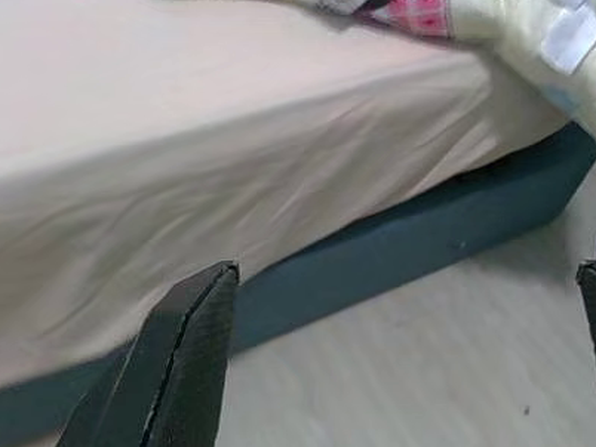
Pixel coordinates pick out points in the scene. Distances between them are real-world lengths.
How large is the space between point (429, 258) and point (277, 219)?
0.36 m

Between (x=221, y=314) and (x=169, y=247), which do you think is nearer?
(x=221, y=314)

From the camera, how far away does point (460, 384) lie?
861mm

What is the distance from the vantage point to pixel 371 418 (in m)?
0.83

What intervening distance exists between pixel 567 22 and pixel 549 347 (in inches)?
20.21

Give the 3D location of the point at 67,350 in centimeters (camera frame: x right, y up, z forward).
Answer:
(-24.1, -13.3, 66.0)

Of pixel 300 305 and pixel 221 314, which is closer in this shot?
pixel 221 314

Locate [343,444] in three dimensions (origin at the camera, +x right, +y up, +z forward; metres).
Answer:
(0.062, -0.294, 0.802)

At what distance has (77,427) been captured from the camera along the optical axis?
0.240ft

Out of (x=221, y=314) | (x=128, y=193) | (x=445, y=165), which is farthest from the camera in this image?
(x=445, y=165)

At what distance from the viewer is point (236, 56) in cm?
62.7

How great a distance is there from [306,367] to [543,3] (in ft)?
1.87

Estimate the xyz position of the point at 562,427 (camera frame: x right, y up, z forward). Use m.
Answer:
(0.373, -0.288, 0.821)

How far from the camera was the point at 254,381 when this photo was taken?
85.9 cm

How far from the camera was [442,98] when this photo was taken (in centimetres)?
66.0

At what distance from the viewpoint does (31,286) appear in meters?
0.59

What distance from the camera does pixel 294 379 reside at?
2.826ft

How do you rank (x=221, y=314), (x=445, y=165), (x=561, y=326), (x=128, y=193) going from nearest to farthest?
(x=221, y=314), (x=128, y=193), (x=445, y=165), (x=561, y=326)

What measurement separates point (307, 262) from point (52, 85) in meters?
0.37

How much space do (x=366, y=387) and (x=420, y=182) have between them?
0.31 metres

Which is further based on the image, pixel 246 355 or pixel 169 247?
pixel 246 355

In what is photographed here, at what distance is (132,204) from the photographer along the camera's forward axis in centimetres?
57.5

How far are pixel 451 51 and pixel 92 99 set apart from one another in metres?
0.38
